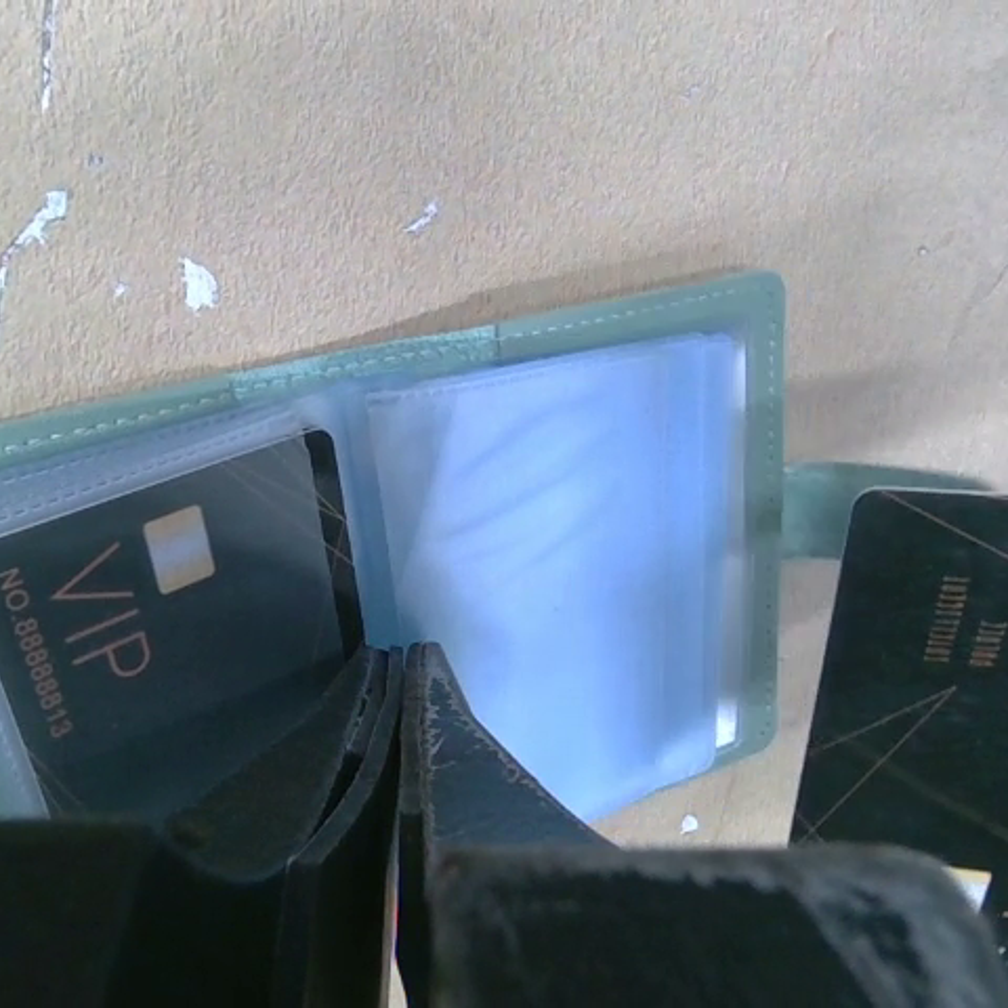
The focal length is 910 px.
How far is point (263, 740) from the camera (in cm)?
13.8
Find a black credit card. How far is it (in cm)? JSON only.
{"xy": [166, 610], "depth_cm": 12.6}
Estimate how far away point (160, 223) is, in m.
0.13
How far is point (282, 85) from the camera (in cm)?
12.8
